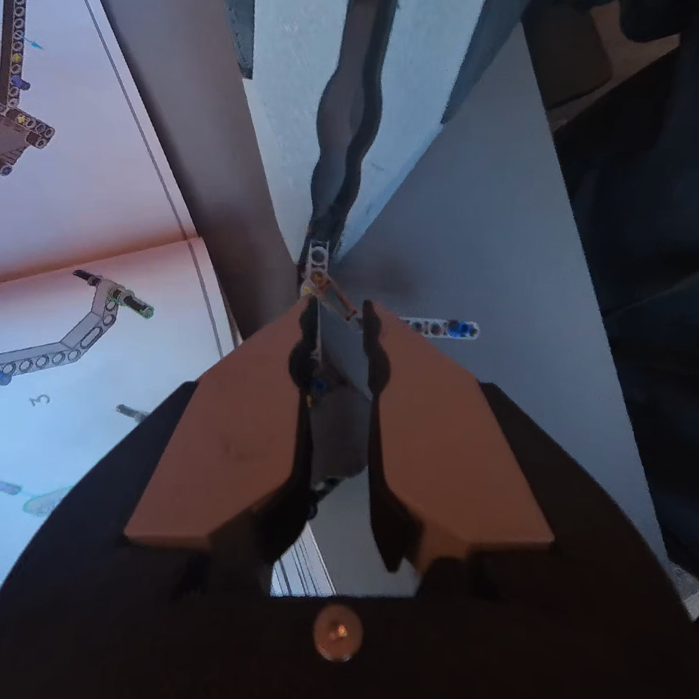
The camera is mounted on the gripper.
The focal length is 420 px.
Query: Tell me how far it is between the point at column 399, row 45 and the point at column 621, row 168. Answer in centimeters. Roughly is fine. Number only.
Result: 21
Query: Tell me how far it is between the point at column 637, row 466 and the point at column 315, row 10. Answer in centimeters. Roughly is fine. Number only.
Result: 28
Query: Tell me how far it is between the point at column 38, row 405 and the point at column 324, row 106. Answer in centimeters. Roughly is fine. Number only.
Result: 18
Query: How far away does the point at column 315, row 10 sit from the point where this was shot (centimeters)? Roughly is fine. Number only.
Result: 11
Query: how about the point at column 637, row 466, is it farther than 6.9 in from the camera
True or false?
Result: True.
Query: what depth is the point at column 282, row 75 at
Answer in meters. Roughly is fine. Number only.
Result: 0.12
